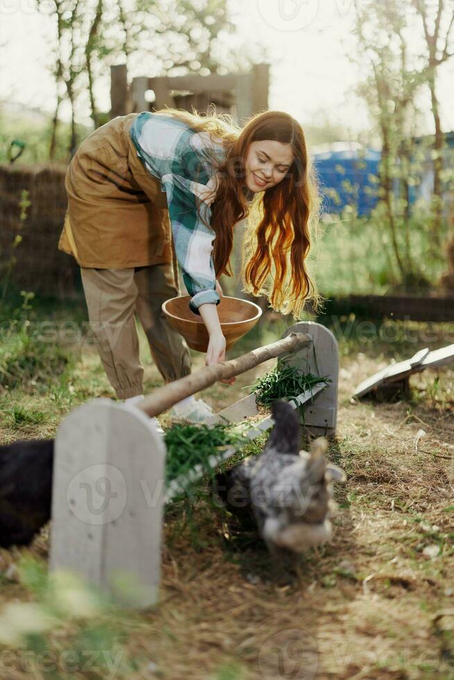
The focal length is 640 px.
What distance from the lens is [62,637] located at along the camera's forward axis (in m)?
1.58

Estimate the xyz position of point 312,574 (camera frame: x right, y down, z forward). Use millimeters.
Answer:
(269, 735, 2002)

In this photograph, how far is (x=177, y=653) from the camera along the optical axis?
5.23ft

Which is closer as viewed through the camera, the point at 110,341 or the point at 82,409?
the point at 82,409

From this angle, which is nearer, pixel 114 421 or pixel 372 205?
pixel 114 421

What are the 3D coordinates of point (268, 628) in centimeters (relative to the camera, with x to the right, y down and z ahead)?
(11, 78, 172)

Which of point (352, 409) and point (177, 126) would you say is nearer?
point (177, 126)

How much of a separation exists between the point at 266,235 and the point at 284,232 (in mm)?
94

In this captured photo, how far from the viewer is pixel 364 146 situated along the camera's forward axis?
5.82 m

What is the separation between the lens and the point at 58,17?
6.11 meters

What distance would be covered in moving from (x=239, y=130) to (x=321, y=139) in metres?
18.0

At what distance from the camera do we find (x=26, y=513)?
1.85 metres

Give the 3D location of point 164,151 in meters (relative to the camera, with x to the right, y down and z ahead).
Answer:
(-0.25, -0.76, 2.58)

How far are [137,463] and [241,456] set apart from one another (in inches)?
46.2

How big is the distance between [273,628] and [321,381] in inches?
55.3

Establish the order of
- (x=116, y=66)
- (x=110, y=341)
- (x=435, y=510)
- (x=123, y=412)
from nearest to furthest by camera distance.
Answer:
1. (x=123, y=412)
2. (x=435, y=510)
3. (x=110, y=341)
4. (x=116, y=66)

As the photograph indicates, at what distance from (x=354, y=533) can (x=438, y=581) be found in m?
0.37

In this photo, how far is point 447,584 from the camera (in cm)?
197

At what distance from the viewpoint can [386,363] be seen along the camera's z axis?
4.70m

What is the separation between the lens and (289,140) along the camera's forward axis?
2408mm

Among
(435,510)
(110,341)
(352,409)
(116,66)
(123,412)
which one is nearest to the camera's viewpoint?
(123,412)

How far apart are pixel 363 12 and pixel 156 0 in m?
2.67

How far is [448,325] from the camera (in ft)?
19.1
